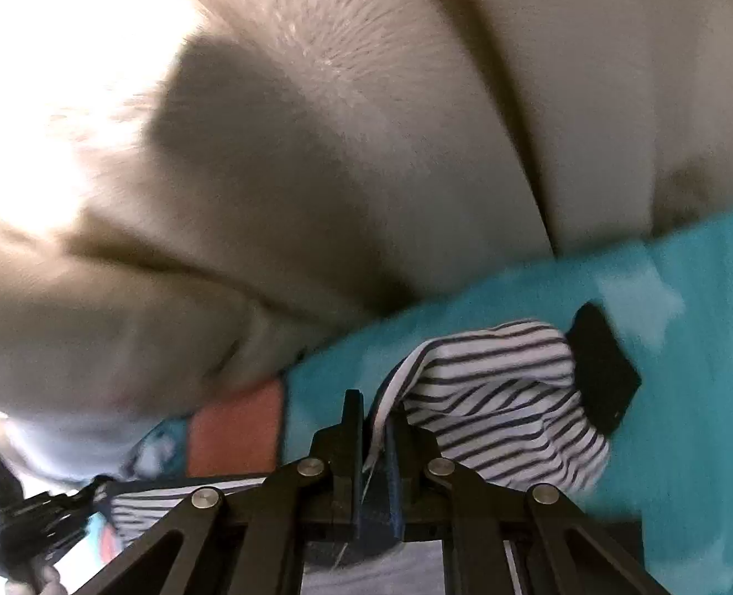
Q: Check: the point at <84, 277> nearer than 0.2 metres to camera? (yes/no)
A: Yes.
Q: how far the point at <202, 304> from the spot seen at <345, 151>
A: Somewhere around 0.114 metres.
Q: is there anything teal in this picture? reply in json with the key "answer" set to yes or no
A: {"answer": "yes"}
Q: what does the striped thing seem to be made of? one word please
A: fabric
Q: I need to know: is the spot seen at <345, 151> over 0.3 metres from the camera? (yes/no)
A: No.
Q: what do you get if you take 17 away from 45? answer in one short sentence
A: 45 minus 17 is 28.
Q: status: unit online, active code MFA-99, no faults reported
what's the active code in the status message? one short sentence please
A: the active code is MFA-99.
Q: Which of the point at <287, 330> or the point at <202, 304> is the shorter distance from the camera?
A: The point at <202, 304> is in front.
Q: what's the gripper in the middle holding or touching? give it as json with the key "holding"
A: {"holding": "striped fabric"}
